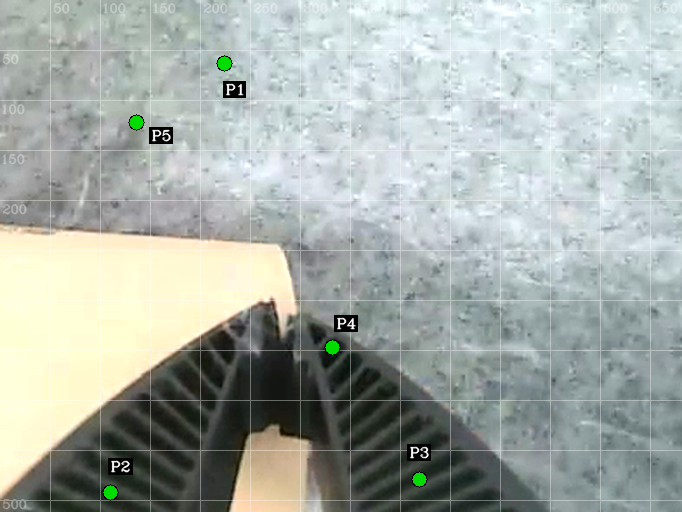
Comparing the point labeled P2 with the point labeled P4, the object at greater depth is the point labeled P4.
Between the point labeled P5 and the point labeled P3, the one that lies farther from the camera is the point labeled P5.
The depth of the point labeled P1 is 21.1cm.
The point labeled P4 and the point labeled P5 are 11.4cm apart.
